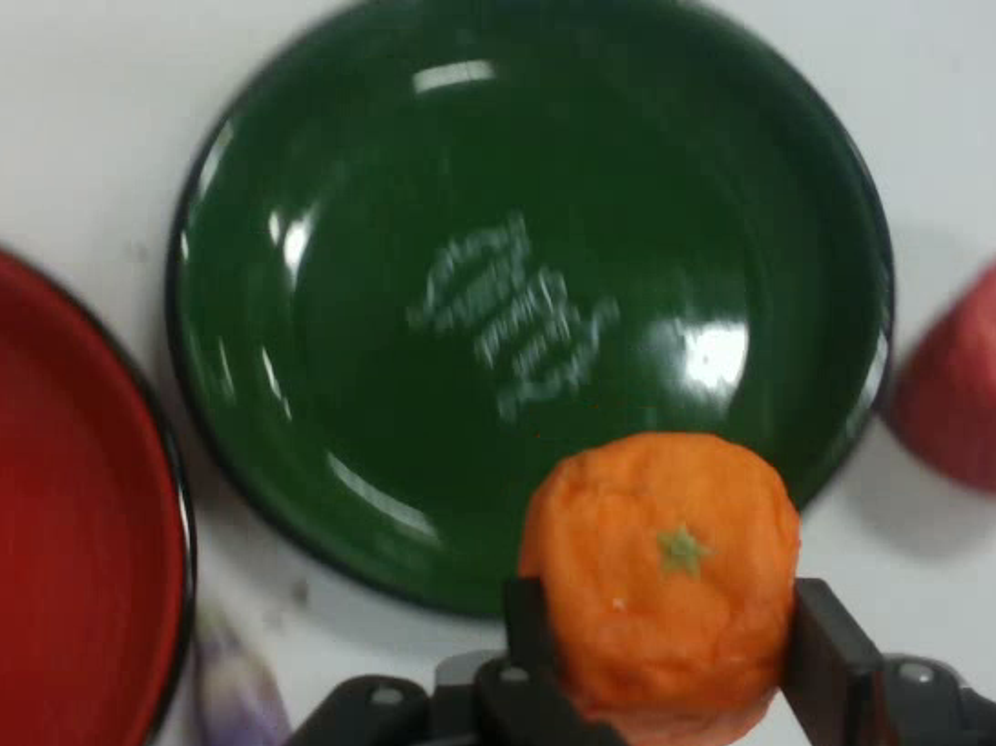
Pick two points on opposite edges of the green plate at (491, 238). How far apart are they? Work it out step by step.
Actual size ≈ 22.2 cm
Edge pixels: (187, 392), (857, 159)
Size in pixels = √((857 − 187)² + (392 − 159)²) = 709 px
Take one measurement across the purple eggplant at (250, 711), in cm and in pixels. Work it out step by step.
Actual size ≈ 2.3 cm
Edge pixels: (198, 715), (284, 709)
Size in pixels = √((284 − 198)² + (715 − 709)²) = 86 px
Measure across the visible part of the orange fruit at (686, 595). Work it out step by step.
Actual size ≈ 3.8 cm
Edge pixels: (546, 595), (792, 595)
Size in pixels = 792 − 546 = 246 px
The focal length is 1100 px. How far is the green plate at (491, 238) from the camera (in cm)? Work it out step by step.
Distance = focal length × actual size / size in pixels = 1100 × 22.2 / 709 = 34.4 cm
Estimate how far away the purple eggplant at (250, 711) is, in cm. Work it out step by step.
Distance = focal length × actual size / size in pixels = 1100 × 2.3 / 86 = 29.4 cm
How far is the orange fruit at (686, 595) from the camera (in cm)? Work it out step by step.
Distance = focal length × actual size / size in pixels = 1100 × 3.8 / 246 = 17.0 cm
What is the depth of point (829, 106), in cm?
36.0
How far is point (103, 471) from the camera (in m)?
0.342
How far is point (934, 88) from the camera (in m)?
0.397
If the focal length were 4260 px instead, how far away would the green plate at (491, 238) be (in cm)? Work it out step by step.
Distance = focal length × actual size / size in pixels = 4260 × 22.2 / 709 = 133.4 cm
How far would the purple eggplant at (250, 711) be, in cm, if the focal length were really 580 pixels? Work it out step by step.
Distance = focal length × actual size / size in pixels = 580 × 2.3 / 86 = 15.5 cm
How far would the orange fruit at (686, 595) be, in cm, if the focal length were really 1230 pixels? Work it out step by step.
Distance = focal length × actual size / size in pixels = 1230 × 3.8 / 246 = 19.0 cm
